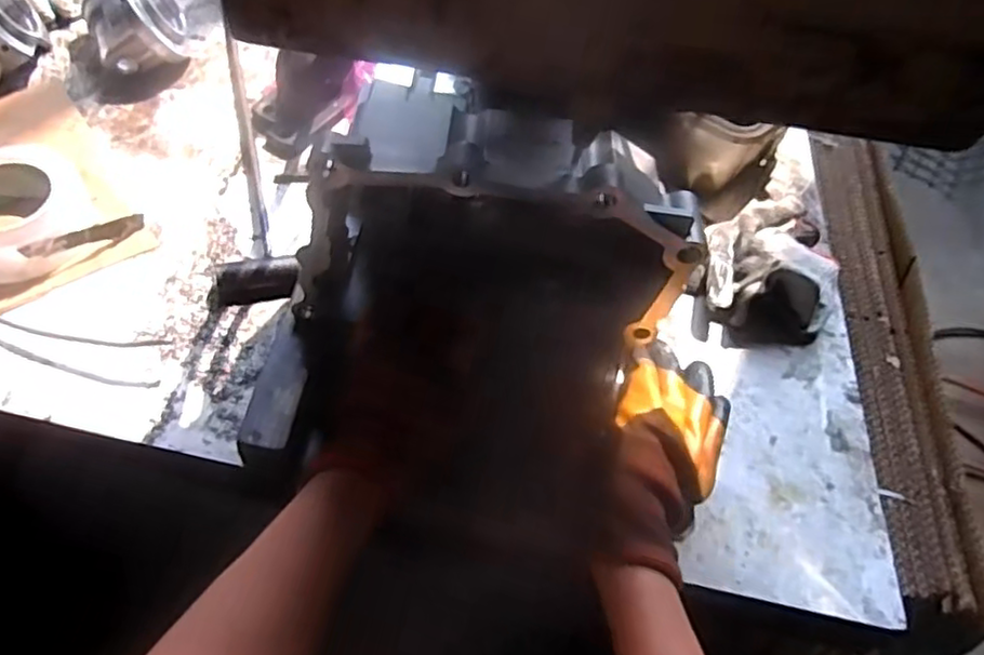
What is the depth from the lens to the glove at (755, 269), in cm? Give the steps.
Edges: (760, 199), (759, 343)
Physical span across the line of sight ≈ 12.9 cm
Span in the image = √((760 - 759)² + (343 - 199)²) = 144 px
Focal length ≈ 700 px
Distance from the camera = focal length × physical span / span in the image = 700 × 12.9 / 144 = 62.7 cm
